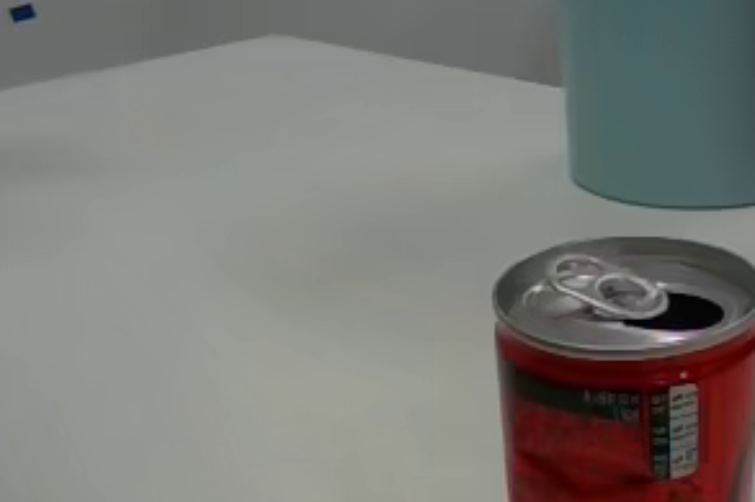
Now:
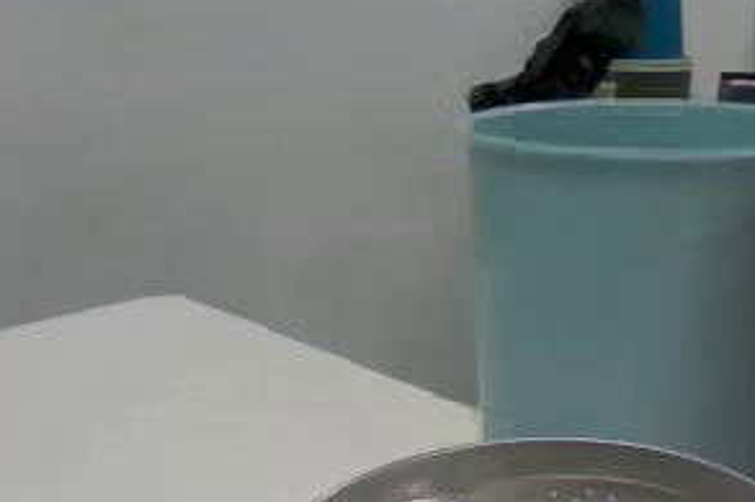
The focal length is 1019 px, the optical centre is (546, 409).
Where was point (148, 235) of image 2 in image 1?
[246, 25]
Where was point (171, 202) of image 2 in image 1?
out of view
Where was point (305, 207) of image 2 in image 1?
out of view
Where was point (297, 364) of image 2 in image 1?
[396, 70]
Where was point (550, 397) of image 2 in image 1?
out of view
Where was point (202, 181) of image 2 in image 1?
out of view
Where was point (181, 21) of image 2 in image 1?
out of view
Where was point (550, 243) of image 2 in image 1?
out of view
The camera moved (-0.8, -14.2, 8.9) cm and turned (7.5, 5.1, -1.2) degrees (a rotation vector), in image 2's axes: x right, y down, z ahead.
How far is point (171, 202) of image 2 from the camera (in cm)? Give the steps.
In image 1: out of view, so can't triangulate
Depth ≈ 149.8 cm
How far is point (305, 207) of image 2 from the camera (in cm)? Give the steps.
In image 1: out of view, so can't triangulate
Depth ≈ 167.6 cm
